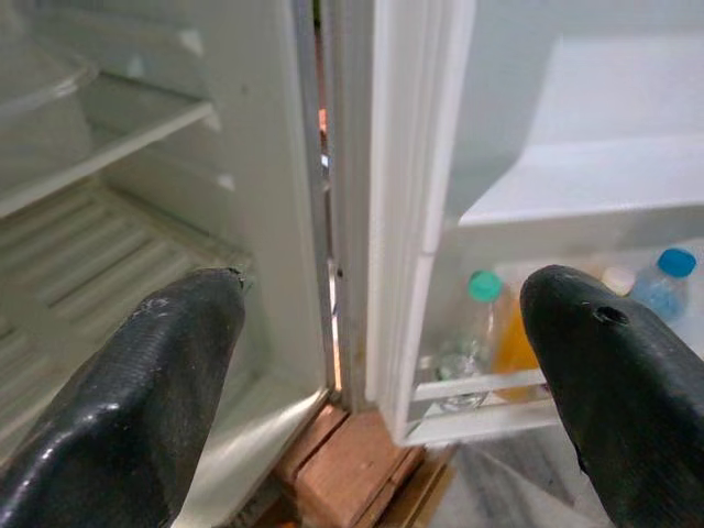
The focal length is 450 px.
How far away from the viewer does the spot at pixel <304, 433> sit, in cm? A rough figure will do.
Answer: 61 centimeters
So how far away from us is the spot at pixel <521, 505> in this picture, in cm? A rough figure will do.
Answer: 73 centimeters
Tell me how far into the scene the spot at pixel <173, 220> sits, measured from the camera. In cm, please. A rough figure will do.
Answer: 51 centimeters
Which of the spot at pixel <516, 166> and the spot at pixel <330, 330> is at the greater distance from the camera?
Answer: the spot at pixel <330, 330>
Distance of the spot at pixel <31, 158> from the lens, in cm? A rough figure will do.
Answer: 28 centimeters
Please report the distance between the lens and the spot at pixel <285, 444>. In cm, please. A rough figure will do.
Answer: 56 centimeters
